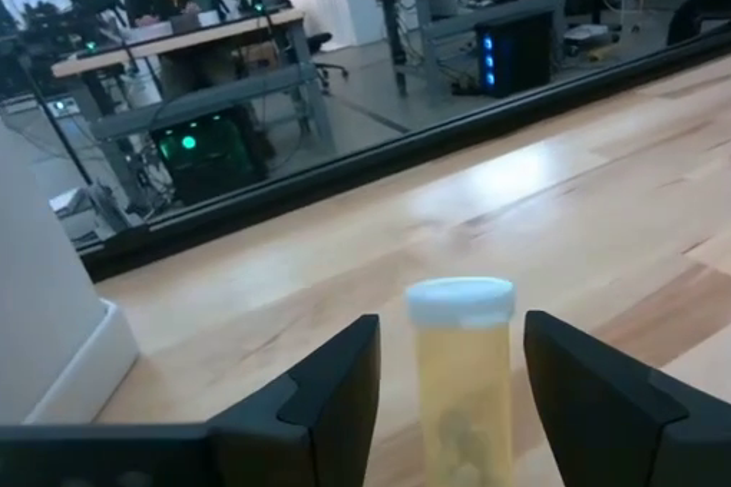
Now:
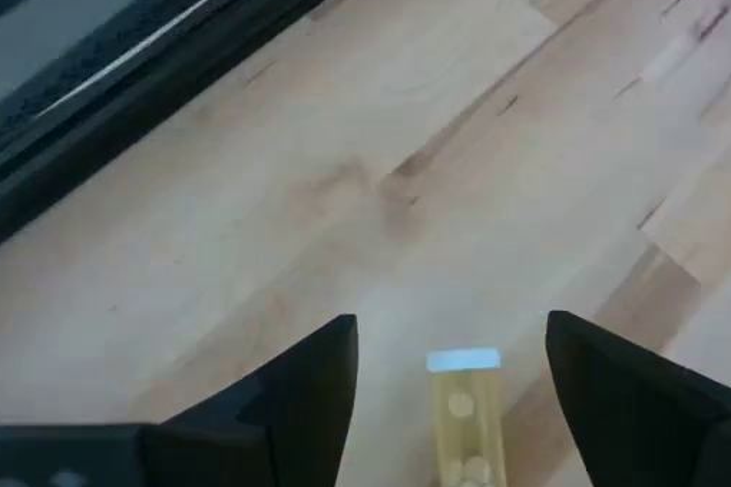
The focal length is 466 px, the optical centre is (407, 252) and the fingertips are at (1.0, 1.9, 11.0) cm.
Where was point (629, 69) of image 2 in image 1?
[673, 175]
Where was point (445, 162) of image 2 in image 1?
[507, 218]
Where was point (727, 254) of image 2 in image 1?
out of view
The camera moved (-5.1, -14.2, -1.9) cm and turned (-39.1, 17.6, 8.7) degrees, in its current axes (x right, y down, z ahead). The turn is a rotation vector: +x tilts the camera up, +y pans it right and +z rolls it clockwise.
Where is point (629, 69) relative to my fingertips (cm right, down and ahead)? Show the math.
Match in image 1: (673, 175)
Lens distortion: small
Without the rotation = (673, 175) rotated by (39.1, -17.6, -8.7) degrees = (533, -275)
Shift in y = -275 - 69 = -344 px
Pixels from centre = -275 - 252 = -527 px
Depth = (focal length * move down - pixels from centre * move ahead) / shift = (466 * (-14.2) - (-527) * (-1.9)) / (-344) = (-6617.2 - 1001.3) / (-344) = -7618.5 / (-344) = 22.1 cm
Right of the camera = (x - centre x) * depth / focal length = (629 - 407) * 22.1 / 466 = 10.5 cm
Down from the camera = (y - centre y) * depth / focal length = (69 - 252) * 22.1 / 466 = -8.7 cm
Offset = (right, down, depth) - fingertips = (10.5, -8.7, 22.1) - (1.0, 1.9, 11.0) = (9.5, -10.6, 11.1) cm
Would closing now pinch that exact spot? no
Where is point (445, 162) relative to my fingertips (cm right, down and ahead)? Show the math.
Match in image 1: (507, 218)
Lens distortion: small
Without the rotation = (507, 218) rotated by (39.1, -17.6, -8.7) degrees = (326, -193)
Shift in y = -193 - 162 = -355 px
Pixels from centre = -193 - 252 = -445 px
Depth = (focal length * move down - pixels from centre * move ahead) / shift = (466 * (-14.2) - (-445) * (-1.9)) / (-355) = (-6617.2 - 845.5) / (-355) = -7462.7 / (-355) = 21.0 cm
Right of the camera = (x - centre x) * depth / focal length = (445 - 407) * 21.0 / 466 = 1.7 cm
Down from the camera = (y - centre y) * depth / focal length = (162 - 252) * 21.0 / 466 = -4.1 cm
Offset = (right, down, depth) - fingertips = (1.7, -4.1, 21.0) - (1.0, 1.9, 11.0) = (0.7, -6.0, 10.0) cm
Would closing now pinch that exact spot? no
